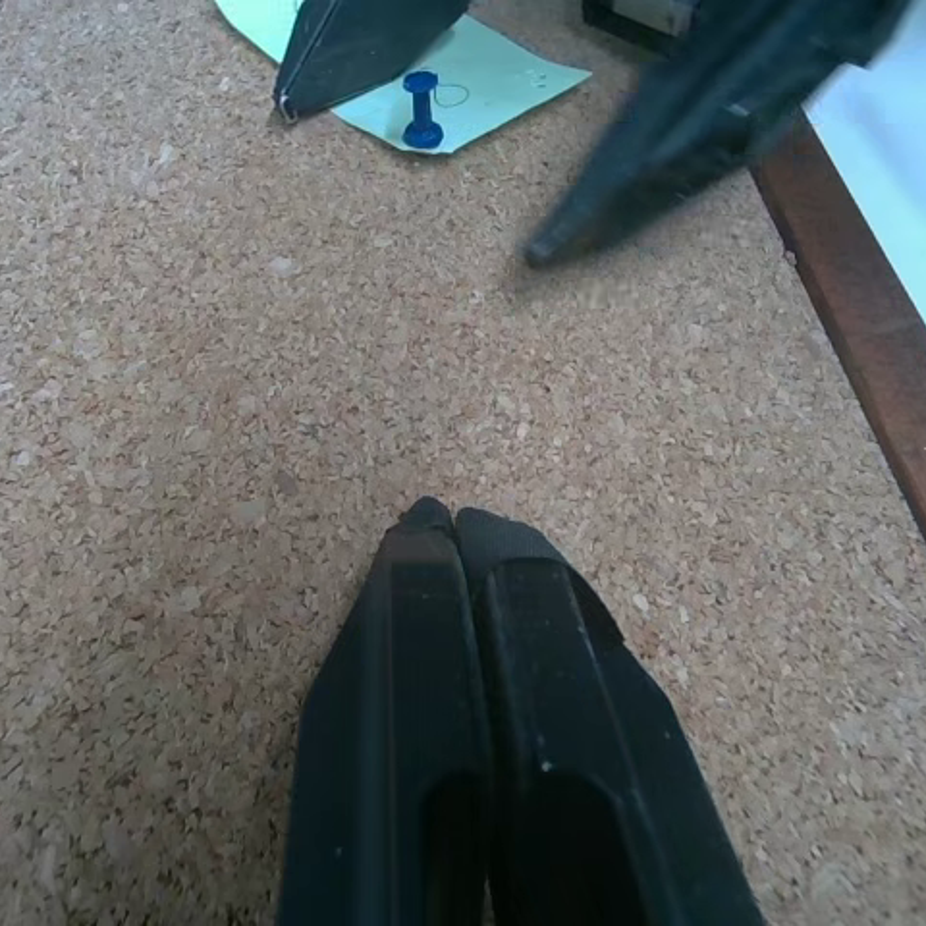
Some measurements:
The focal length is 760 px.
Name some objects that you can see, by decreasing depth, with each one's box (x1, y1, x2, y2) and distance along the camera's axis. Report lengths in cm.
- green paper note: [216, 0, 588, 154], 16.2 cm
- blue push pin: [403, 71, 444, 150], 14.4 cm

